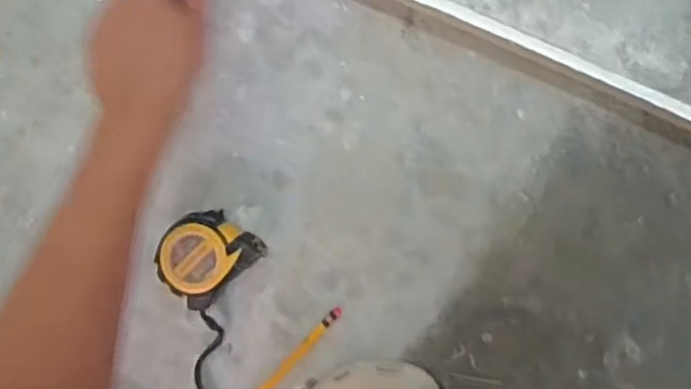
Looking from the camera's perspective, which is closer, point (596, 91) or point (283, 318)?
point (596, 91)

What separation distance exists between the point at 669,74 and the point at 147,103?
40.1 cm

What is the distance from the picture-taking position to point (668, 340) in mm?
583

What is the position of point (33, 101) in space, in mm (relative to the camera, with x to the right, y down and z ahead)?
(-286, -86, 631)

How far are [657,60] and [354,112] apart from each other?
24.4cm

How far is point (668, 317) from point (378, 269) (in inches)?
9.18

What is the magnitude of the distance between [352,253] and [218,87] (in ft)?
0.601

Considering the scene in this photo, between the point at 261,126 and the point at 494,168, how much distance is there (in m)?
0.199

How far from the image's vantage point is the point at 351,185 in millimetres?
601

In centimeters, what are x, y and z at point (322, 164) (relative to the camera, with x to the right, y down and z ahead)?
(-2.0, -2.6, 60.0)

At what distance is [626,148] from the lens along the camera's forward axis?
1.868ft

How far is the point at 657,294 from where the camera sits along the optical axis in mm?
579

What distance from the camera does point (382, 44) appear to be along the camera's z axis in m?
0.585

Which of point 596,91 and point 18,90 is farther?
point 18,90

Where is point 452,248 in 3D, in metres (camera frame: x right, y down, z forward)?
(0.089, 0.044, 0.600)

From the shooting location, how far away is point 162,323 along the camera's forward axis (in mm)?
636

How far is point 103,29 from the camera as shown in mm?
466

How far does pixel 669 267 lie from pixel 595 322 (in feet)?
0.238

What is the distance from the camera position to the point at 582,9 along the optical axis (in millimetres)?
562

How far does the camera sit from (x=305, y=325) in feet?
2.028
